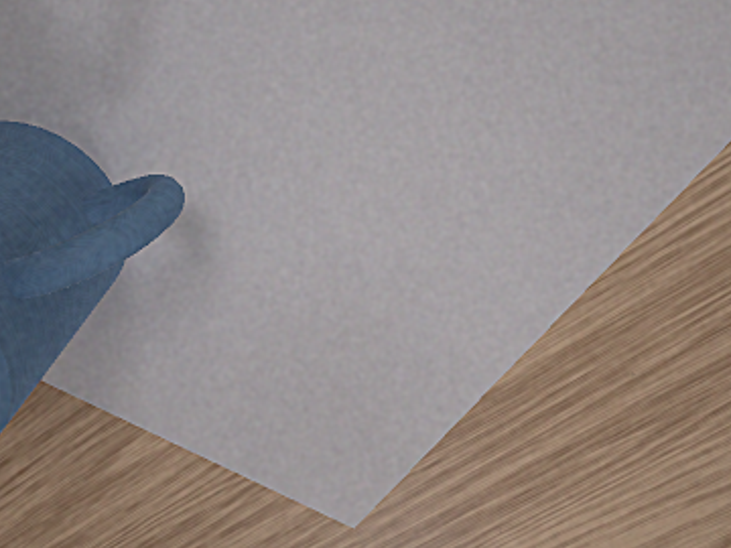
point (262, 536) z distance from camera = 28.4 centimetres
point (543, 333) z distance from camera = 24.0 centimetres
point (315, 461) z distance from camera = 26.2 centimetres
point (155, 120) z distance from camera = 20.0 centimetres
